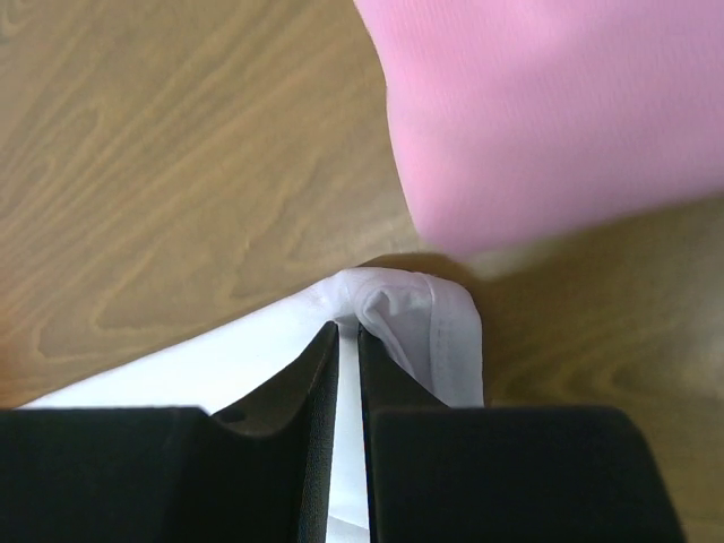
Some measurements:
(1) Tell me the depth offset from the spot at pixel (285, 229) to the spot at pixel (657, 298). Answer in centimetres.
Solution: -6.0 centimetres.
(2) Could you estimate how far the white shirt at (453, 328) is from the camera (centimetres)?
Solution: 13.0 centimetres.
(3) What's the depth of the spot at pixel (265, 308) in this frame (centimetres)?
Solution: 17.9 centimetres.
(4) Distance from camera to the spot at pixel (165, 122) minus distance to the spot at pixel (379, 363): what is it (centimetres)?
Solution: 8.2 centimetres.
